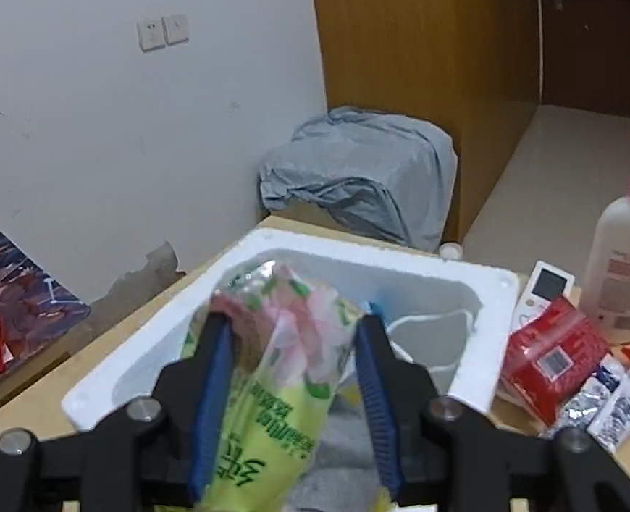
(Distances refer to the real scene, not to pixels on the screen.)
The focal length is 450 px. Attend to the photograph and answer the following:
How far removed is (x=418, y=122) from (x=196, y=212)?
2.838 feet

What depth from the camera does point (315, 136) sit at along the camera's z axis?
162.5 cm

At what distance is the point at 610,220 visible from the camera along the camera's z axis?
0.312 m

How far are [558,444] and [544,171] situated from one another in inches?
105.22

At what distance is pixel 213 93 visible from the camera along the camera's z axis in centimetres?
130.3

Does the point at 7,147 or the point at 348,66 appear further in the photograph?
the point at 348,66

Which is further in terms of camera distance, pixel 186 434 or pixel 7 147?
pixel 7 147

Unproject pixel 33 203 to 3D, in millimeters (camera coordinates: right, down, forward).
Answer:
(-682, -113, 919)

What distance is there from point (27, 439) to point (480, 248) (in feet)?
6.287

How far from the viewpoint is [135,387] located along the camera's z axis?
0.203 m

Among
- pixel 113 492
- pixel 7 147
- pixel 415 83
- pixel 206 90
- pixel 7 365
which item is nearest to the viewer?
pixel 113 492

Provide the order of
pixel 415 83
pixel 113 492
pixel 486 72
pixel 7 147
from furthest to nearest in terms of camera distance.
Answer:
pixel 486 72 > pixel 415 83 > pixel 7 147 > pixel 113 492

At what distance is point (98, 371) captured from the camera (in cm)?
20.1

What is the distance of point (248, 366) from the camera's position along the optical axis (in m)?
0.115

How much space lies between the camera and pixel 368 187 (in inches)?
51.51

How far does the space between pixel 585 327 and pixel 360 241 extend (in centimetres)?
32.0

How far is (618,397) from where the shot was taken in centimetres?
28.3

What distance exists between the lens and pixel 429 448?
3.10 inches

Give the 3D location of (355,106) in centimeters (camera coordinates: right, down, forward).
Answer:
(17.3, -61.0, 175.4)

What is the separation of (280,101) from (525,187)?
4.777 ft

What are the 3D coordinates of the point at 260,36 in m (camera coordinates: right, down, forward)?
(-0.185, -0.753, 1.392)

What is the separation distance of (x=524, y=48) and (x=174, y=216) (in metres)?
2.530

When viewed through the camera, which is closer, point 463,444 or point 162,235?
point 463,444
